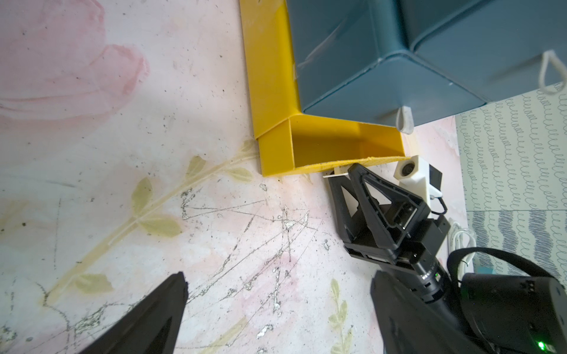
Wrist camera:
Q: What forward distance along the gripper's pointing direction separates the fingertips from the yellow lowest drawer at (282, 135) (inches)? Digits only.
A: 4.3
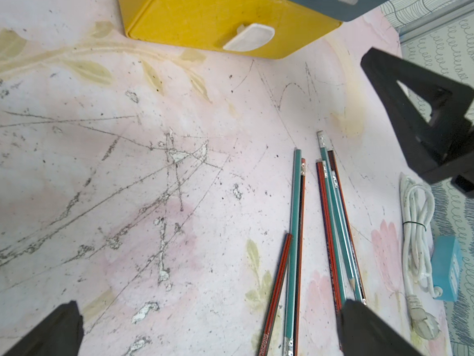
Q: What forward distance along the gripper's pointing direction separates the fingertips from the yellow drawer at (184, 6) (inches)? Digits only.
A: 5.2
